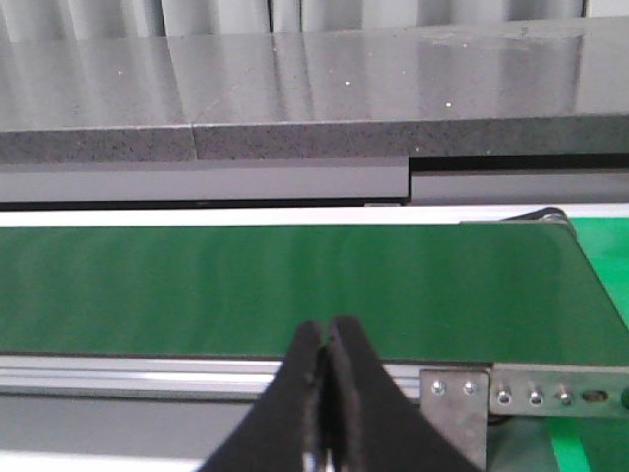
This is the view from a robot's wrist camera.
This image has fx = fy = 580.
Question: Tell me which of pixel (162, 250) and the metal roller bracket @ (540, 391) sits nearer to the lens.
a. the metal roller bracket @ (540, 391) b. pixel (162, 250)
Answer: a

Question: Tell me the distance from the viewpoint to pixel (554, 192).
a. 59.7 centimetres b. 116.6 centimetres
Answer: a

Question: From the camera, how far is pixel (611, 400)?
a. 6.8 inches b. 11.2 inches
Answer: b

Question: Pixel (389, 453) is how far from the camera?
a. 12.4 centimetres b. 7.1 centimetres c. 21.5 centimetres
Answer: b

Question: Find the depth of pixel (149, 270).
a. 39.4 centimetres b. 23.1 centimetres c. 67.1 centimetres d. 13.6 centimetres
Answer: a

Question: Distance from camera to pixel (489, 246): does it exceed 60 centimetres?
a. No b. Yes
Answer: a

